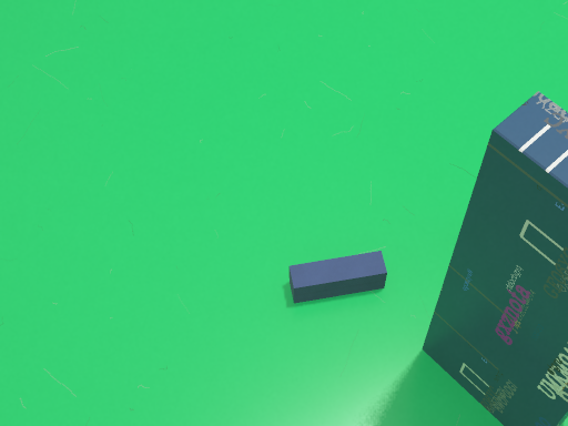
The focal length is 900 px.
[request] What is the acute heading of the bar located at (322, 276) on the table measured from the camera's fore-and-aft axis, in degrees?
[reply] 81°.
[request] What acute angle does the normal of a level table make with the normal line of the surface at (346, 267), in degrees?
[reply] 0°.
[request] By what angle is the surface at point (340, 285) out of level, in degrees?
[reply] 88°.
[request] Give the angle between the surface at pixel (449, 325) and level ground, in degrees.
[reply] 90°.
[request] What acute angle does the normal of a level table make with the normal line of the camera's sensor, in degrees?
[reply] 31°.
